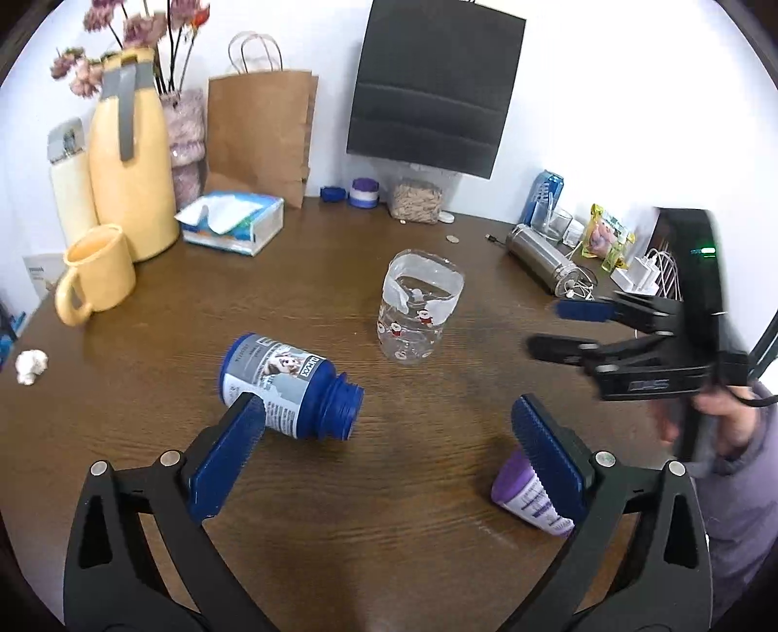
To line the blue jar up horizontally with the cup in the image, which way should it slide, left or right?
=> Right.
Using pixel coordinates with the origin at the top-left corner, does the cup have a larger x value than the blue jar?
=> Yes.
